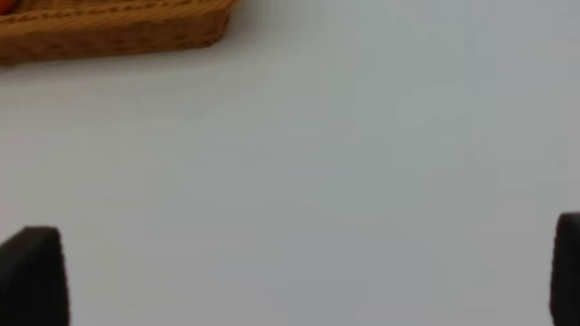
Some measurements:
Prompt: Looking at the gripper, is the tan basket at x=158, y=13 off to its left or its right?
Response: Going by the photo, left.

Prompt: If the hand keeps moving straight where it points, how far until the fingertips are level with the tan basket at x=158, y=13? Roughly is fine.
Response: Something like 37 centimeters.

